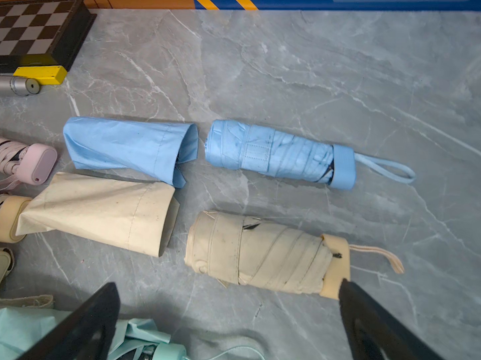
Q: A tight bounding box around the blue sleeve at column 128, row 145 must grow to also include the cream umbrella at column 263, row 255. Which side edge has to be pushed outward, the right or left one?
(1) right (2) left
A: 1
Q: Which way should a wrist camera swing, left or right, to re-center its view from the cream sleeve at column 100, row 210 to the cream umbrella at column 263, row 255?
(1) left (2) right
A: 2
Q: Which way in the image should the cream sleeve at column 100, row 210 be dragged so it ends up nearer the bare blue umbrella at column 277, row 156, right or left?
(1) right (2) left
A: 1
Q: In the camera view, does sliding the bare blue umbrella at column 277, row 156 toward the blue sleeve at column 128, row 145 mean moving it left or right?
(1) right (2) left
A: 2
Q: Scanning the photo from top to bottom, do you reach the cream umbrella at column 263, row 255 after the bare blue umbrella at column 277, row 156?
(1) no (2) yes
A: 2
Q: Sorting the cream sleeve at column 100, row 210 and the blue sleeve at column 128, row 145 by pixel row counted from the top, smallest first, which ends up first in the list: the blue sleeve at column 128, row 145 or the cream sleeve at column 100, row 210?
(1) the blue sleeve (2) the cream sleeve
A: 1
